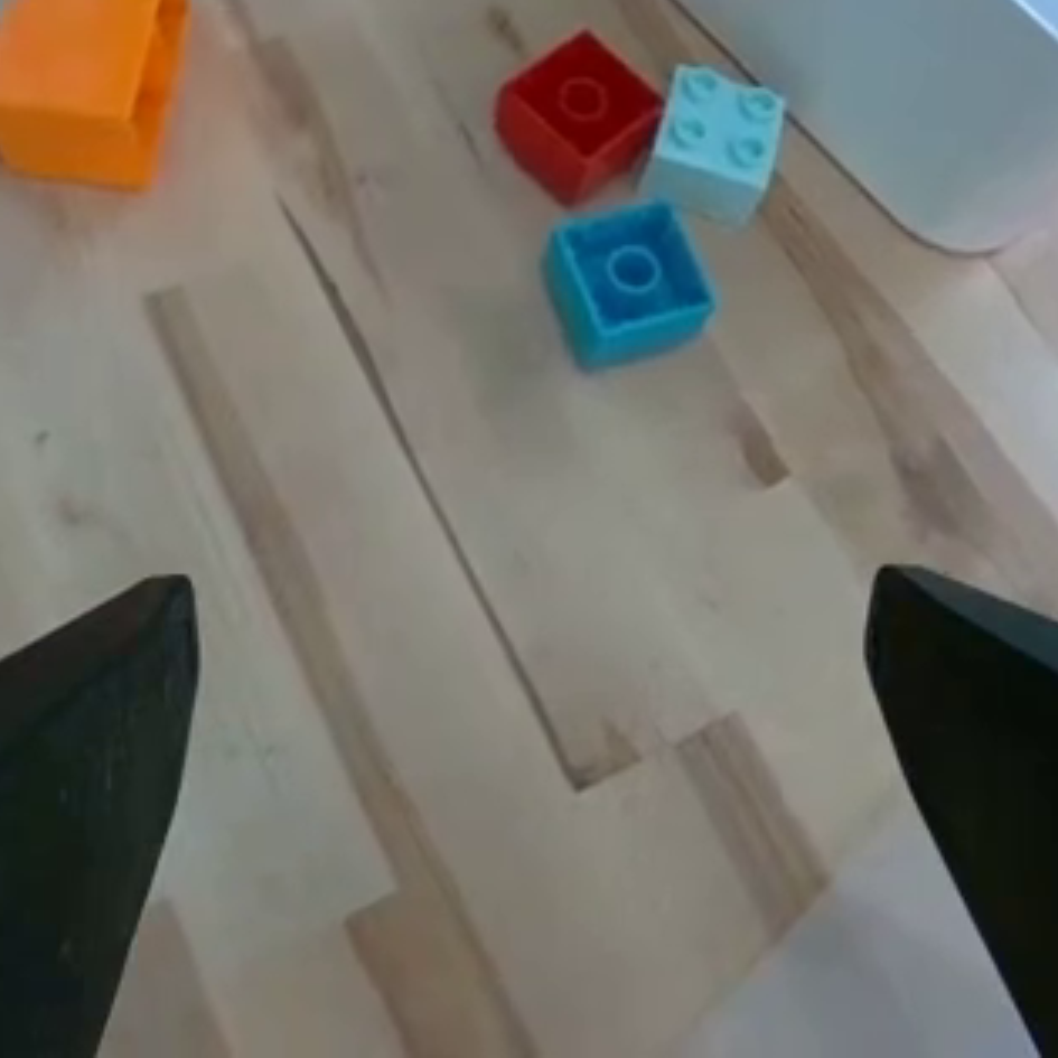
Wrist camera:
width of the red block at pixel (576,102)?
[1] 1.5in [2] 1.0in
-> 1
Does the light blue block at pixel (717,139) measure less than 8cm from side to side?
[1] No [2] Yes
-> 2
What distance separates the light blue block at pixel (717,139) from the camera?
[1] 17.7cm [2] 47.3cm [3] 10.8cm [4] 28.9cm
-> 4
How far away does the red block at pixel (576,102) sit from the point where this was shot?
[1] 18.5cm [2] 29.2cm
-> 2
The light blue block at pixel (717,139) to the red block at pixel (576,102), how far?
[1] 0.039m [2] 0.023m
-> 1
